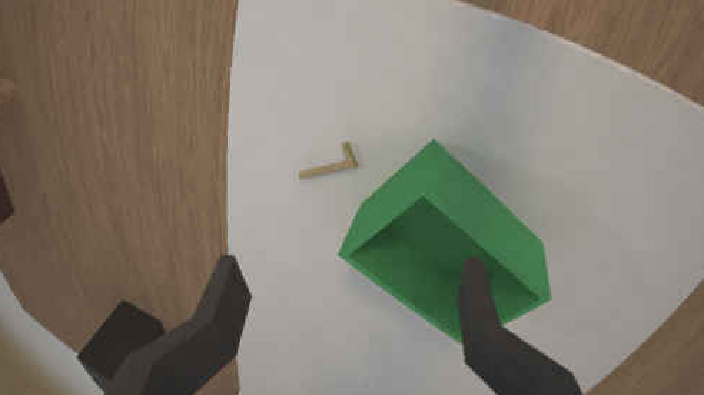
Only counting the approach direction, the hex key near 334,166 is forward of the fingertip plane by 10 inches.
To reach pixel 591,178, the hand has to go right.
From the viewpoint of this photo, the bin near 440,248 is 17 inches away.
